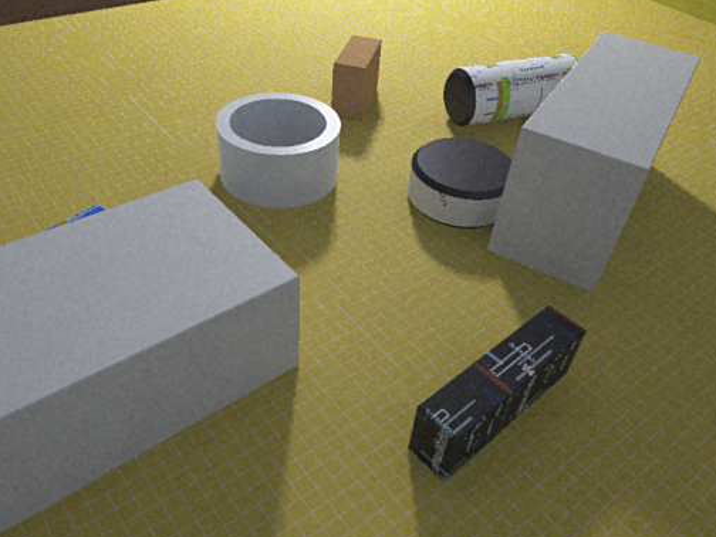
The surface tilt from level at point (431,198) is 90 deg.
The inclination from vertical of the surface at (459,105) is 0 deg.
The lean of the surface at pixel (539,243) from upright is 0 deg.
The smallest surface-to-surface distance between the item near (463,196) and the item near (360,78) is 4.0 inches.
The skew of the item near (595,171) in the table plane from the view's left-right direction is 59 deg.
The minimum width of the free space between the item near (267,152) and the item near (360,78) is 2.5 inches.
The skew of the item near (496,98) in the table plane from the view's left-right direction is 24 deg.
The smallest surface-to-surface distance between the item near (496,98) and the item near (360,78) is 2.7 inches.
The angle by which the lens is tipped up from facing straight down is 48 deg.
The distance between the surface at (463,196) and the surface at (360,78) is 7.0 inches.
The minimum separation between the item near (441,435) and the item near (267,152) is 8.0 inches.
